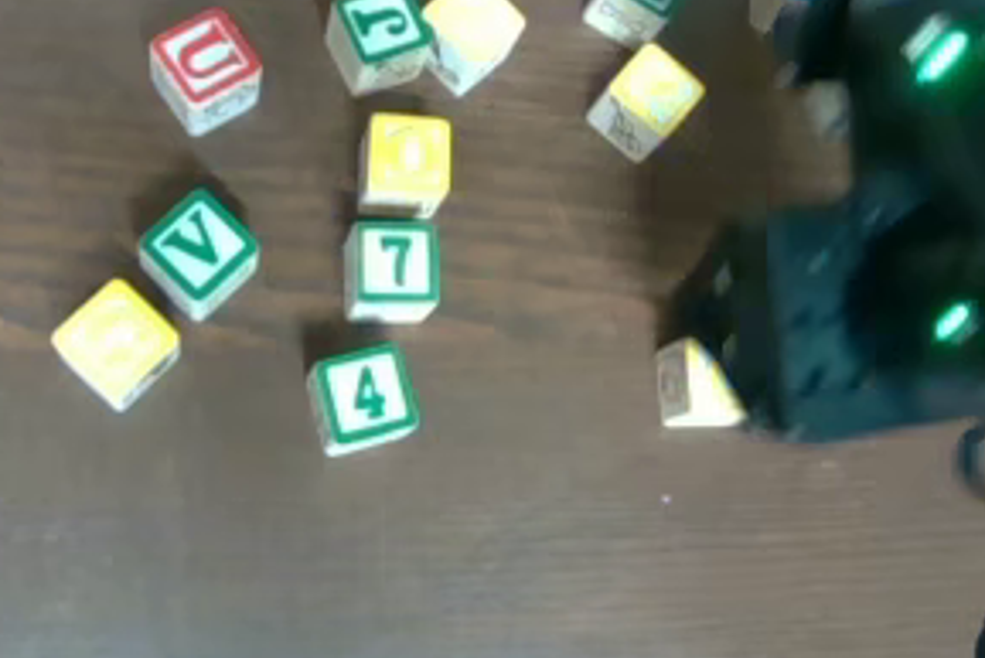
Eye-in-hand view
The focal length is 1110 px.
Input: Quick check: width of the yellow block at (407, 141)? Roughly is fine.
Output: Best guess: 31 mm.
Input: Camera distance of the wooden block at (117, 342)? Roughly is fine.
Output: About 363 mm.
Input: What gripper opening do I need for the wooden block at (117, 342)? Roughly is fine.
Output: Just about 34 mm.
Input: Find the real distance, not the image one, between the yellow block at (407, 141) and the wooden block at (117, 342). Roughly is fine.
Output: Just about 124 mm.
